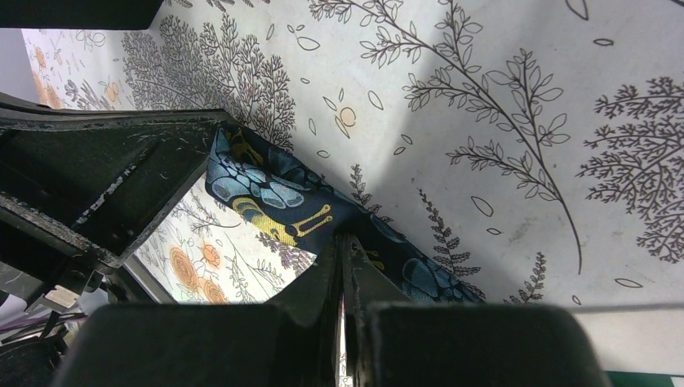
Question: Depth-wise, the spot at (x=143, y=33) or the spot at (x=406, y=173): which comes first?
Answer: That's the spot at (x=406, y=173).

Question: i need the depth for the spot at (x=263, y=67)
Give it in cm.
Answer: I'd say 15.5 cm.

Question: Range to the spot at (x=508, y=160) (cm)?
Answer: Its depth is about 10.5 cm.

